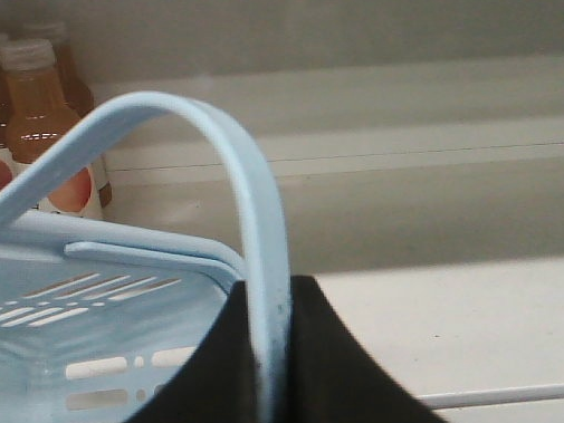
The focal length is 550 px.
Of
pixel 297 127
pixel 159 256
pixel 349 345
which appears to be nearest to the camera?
pixel 349 345

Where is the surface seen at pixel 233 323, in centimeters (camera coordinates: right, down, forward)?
(-0.8, 1.9, 9.5)

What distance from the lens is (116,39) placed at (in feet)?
1.847

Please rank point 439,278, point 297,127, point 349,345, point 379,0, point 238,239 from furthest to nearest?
1. point 297,127
2. point 379,0
3. point 238,239
4. point 439,278
5. point 349,345

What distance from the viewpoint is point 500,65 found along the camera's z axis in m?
0.630

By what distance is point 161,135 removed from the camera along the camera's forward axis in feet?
2.035

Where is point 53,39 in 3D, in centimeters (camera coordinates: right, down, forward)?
(-20.6, -15.5, 48.3)

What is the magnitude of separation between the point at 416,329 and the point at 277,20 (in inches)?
14.10

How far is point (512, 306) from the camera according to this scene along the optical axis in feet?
1.442

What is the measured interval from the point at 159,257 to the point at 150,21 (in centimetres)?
40.5

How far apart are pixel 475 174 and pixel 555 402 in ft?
1.038

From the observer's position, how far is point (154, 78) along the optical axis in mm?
607

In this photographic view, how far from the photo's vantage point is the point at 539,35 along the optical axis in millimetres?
615

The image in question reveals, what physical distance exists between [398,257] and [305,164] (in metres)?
0.205

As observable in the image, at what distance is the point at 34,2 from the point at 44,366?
351 mm

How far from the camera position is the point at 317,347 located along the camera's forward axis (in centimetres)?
8.8

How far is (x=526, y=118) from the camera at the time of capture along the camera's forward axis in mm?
666

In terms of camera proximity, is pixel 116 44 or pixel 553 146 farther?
pixel 553 146

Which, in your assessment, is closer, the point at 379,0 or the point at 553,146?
the point at 379,0

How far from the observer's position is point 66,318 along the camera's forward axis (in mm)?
313

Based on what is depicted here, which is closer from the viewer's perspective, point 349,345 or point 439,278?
point 349,345

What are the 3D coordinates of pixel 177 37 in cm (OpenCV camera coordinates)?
(-11.3, -18.7, 57.8)

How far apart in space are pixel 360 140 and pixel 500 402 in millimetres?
365
